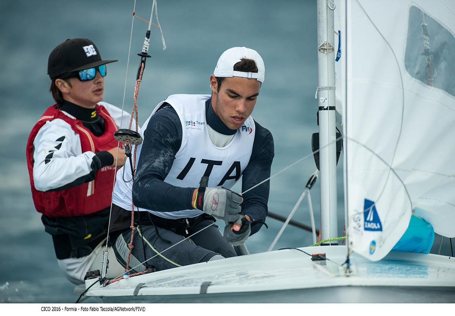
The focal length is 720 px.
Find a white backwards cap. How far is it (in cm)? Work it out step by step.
Position in the image: (234, 59)
Opposite edges: (217, 63), (263, 65)
Span in the image = sqrt((263 - 217)^2 + (65 - 63)^2) = 46 px
True span: about 17.0 cm
Distance = focal length * true span / span in the image = 720 * 17.0 / 46 = 266.1 cm
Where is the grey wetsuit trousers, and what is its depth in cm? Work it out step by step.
Position in the image: (177, 252)
Opposite edges: (113, 251), (231, 245)
Span in the image = sqrt((231 - 113)^2 + (251 - 245)^2) = 118 px
True span: about 45.0 cm
Distance = focal length * true span / span in the image = 720 * 45.0 / 118 = 274.6 cm
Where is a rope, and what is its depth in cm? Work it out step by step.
Position in the image: (134, 164)
Opposite edges: (126, 272), (143, 63)
Span in the image = sqrt((143 - 126)^2 + (272 - 63)^2) = 210 px
True span: about 81.8 cm
Distance = focal length * true span / span in the image = 720 * 81.8 / 210 = 280.5 cm
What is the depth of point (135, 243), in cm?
277.4
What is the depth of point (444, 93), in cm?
245.1
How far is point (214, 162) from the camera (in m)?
2.765
